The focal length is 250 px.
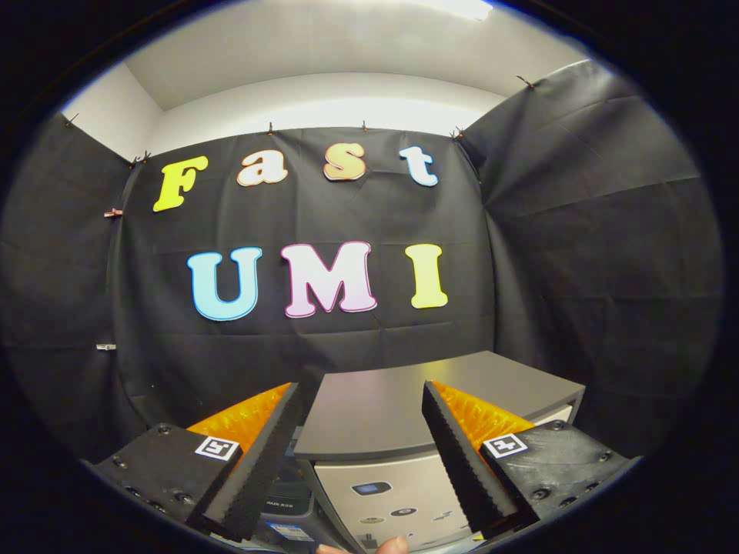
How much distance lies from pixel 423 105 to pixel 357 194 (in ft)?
2.82

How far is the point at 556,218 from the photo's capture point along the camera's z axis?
2.285 feet

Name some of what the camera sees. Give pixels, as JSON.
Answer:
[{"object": "flat dark-grey lid", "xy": [386, 405]}]

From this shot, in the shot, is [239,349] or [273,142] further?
[273,142]

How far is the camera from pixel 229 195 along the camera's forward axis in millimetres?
761

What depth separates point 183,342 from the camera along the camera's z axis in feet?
2.07

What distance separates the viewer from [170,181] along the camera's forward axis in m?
0.72

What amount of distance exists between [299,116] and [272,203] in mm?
575

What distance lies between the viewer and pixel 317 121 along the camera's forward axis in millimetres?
916

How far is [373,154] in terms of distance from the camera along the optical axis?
89.8 cm

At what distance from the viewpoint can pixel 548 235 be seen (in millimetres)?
738

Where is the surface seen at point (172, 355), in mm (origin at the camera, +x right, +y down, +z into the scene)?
(-658, 291, 610)

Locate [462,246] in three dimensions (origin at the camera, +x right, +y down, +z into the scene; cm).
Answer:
(33.8, -12.9, 87.3)

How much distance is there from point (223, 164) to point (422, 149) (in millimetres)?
823

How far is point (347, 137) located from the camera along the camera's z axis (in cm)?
89.6

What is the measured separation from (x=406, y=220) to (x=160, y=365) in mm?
1059
